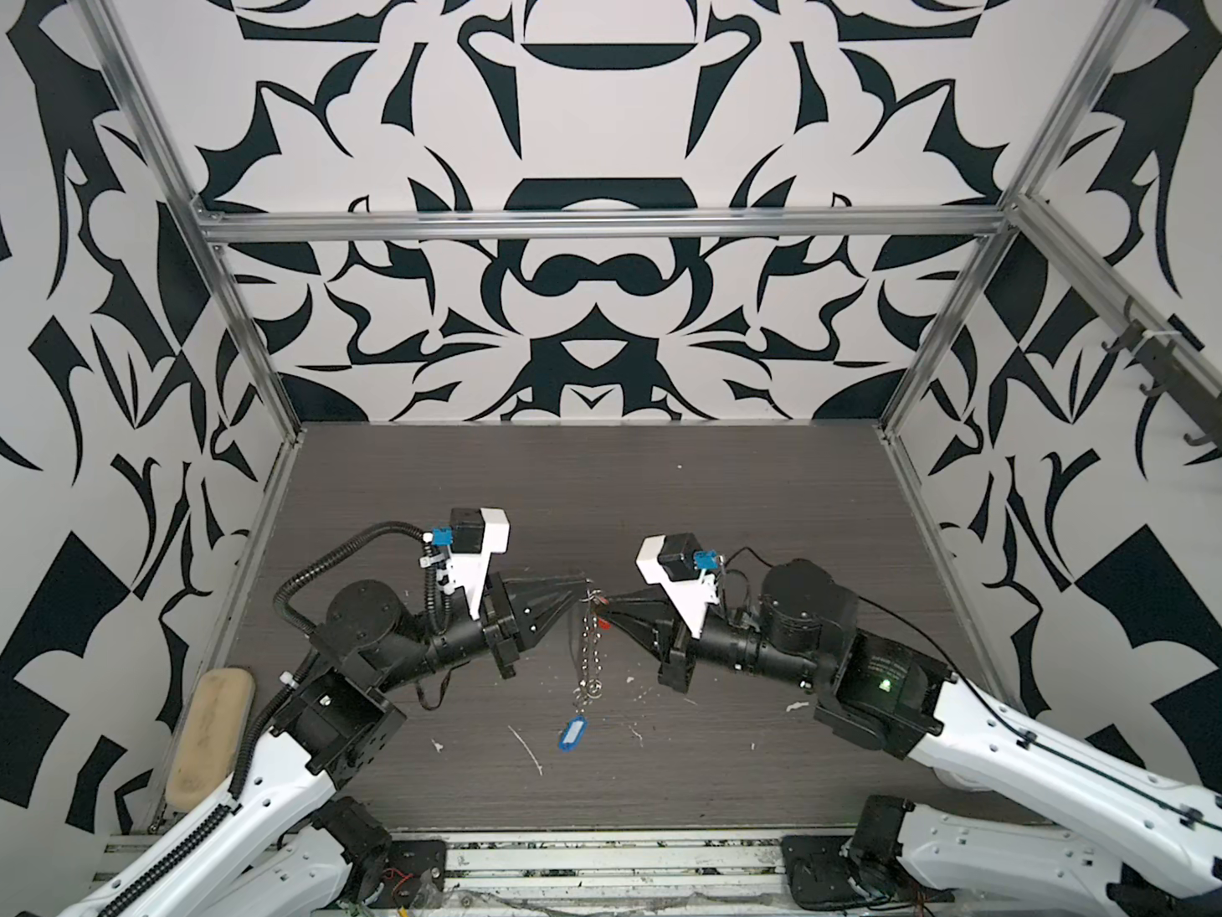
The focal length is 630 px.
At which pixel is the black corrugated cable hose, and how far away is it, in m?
(314, 568), 0.428 m
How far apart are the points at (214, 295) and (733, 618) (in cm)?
94.9
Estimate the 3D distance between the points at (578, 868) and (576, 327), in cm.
81.9
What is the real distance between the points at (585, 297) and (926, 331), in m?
0.607
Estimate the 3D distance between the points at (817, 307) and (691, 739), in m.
0.733
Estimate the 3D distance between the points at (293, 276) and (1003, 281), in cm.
113.1
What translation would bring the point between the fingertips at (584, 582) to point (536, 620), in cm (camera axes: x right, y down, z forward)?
-4.5, 3.5, -0.1
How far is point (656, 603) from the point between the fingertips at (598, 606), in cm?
6.9
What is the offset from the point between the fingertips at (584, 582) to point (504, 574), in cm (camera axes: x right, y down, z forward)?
-7.4, -1.0, -1.5
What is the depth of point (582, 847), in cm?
78.0
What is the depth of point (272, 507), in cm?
116.7
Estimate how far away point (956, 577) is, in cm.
107.3
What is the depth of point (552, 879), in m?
0.754
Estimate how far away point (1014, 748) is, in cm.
45.7
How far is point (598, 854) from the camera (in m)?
0.774
